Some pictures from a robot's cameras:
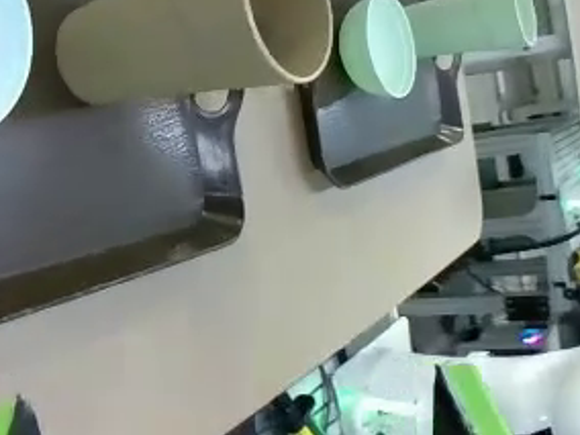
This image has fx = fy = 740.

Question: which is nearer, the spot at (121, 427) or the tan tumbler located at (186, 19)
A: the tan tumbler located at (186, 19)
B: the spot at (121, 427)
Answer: A

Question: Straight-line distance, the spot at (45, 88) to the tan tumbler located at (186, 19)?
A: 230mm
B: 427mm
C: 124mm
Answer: C

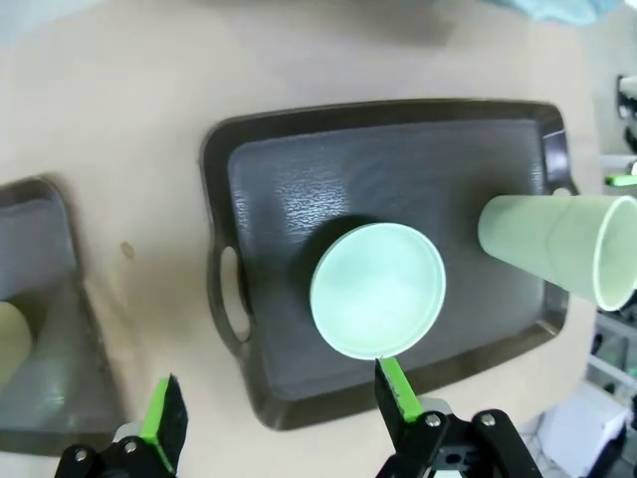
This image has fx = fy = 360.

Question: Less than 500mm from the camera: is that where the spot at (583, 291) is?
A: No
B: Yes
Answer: B

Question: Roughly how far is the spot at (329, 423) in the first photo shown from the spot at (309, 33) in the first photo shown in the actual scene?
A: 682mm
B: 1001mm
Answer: A

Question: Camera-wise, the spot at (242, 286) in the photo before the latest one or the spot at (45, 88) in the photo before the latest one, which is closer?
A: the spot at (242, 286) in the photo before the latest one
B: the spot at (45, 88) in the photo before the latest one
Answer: B

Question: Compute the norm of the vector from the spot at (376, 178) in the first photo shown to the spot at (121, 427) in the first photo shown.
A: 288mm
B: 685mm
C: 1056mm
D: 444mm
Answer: D

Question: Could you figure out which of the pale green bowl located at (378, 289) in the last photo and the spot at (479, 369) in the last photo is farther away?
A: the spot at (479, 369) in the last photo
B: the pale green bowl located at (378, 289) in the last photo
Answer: A

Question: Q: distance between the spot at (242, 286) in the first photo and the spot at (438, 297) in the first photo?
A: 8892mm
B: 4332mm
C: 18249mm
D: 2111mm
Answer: D

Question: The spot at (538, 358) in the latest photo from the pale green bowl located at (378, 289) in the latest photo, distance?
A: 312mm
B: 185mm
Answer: A

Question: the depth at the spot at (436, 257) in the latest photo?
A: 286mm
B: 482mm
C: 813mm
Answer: A

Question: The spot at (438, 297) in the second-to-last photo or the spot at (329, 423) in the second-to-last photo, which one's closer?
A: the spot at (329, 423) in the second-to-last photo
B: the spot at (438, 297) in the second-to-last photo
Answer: A

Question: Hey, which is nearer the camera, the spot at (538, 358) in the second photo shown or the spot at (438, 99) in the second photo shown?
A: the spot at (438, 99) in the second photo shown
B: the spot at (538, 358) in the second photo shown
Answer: A

